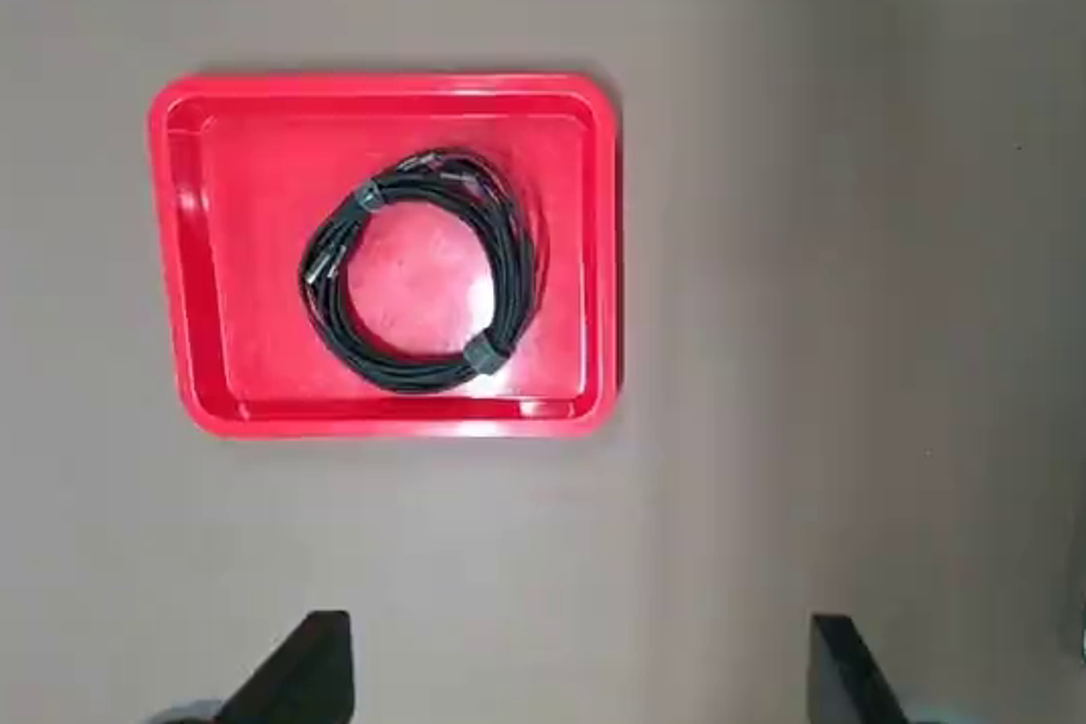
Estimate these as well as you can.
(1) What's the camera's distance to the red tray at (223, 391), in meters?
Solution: 0.609 m
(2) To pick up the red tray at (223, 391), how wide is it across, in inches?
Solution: 13.2 in
